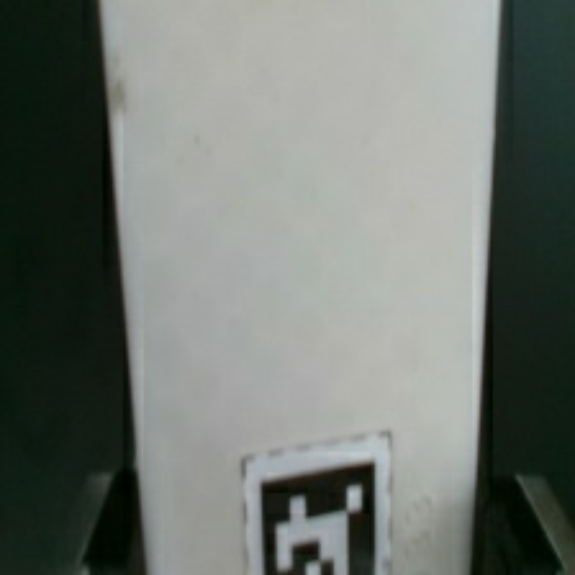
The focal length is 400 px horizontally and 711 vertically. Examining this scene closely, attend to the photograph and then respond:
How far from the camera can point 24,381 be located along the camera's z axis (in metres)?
0.218

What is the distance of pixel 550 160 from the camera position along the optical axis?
0.258 m

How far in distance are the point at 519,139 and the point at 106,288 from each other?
0.249 m

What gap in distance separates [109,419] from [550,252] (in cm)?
28.0

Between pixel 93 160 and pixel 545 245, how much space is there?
274 millimetres

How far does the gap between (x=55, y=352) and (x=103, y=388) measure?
0.027 metres

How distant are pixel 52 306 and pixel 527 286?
285 mm

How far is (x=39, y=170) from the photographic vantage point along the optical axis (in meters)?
0.207

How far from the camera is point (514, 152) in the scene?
0.828ft

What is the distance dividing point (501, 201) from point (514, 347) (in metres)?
0.057

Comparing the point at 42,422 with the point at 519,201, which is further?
the point at 519,201

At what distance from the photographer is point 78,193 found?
0.211 meters

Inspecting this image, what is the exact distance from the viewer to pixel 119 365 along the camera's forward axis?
22.6 centimetres

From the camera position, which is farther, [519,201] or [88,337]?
[519,201]

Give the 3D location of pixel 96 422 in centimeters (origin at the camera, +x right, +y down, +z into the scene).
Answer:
(-10.9, 4.4, 22.8)

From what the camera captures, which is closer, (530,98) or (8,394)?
(8,394)

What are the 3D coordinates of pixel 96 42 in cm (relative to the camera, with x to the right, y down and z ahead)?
(-9.8, -6.8, 20.4)

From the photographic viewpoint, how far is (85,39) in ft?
0.666

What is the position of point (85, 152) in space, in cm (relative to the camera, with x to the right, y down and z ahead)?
(-10.6, -3.8, 20.9)

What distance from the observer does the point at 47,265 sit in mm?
213

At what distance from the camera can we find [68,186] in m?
0.210
